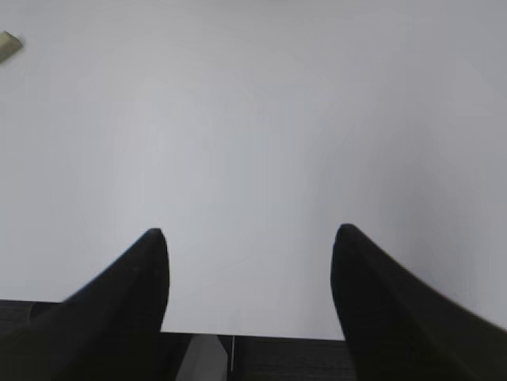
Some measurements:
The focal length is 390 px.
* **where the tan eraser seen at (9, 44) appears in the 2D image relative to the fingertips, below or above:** Above
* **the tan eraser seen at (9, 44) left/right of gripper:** Left
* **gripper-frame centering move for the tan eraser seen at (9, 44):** Left by 23 centimeters, up by 3 centimeters
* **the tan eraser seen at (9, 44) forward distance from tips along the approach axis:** 31 centimeters
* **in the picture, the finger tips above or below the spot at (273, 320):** Above
